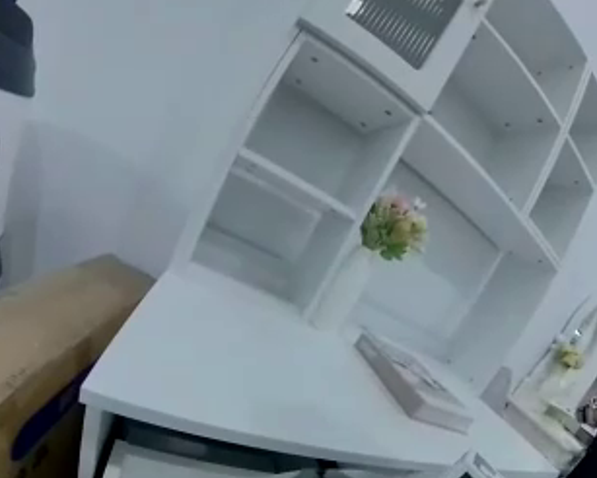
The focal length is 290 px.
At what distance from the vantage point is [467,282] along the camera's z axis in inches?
40.01

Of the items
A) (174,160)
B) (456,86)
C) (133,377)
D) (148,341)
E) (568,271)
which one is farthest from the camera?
(568,271)

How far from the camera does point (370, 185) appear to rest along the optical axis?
24.83 inches

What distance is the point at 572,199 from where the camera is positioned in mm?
839

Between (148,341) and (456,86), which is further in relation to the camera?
(456,86)

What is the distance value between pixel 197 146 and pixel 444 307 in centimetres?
96.9

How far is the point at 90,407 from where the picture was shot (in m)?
0.196

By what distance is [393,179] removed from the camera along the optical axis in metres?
0.882

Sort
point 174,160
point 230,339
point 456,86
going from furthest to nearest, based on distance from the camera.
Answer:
point 456,86 > point 174,160 > point 230,339

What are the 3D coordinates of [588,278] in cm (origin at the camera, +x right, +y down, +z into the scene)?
(162.9, 10.4, 123.4)

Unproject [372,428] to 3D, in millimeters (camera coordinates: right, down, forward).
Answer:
(95, 240, 314)

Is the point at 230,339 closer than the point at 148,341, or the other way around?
the point at 148,341

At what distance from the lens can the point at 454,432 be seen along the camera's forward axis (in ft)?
1.350

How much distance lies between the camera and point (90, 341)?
378mm

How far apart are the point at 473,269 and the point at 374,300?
0.435 m

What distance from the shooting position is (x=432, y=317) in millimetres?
997

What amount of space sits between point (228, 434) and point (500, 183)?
979 mm

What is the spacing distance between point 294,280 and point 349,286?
0.193 metres

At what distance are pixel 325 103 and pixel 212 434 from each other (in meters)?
0.781

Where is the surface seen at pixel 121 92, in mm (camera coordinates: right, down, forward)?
(-441, -394, 702)

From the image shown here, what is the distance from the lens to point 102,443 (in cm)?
22.2

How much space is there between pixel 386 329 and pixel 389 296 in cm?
12.2
